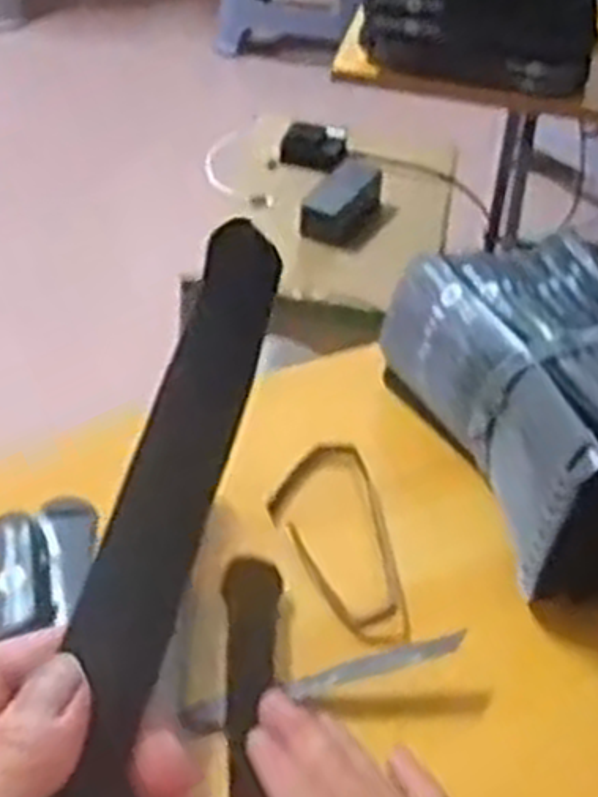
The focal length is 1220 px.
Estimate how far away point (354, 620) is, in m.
0.621
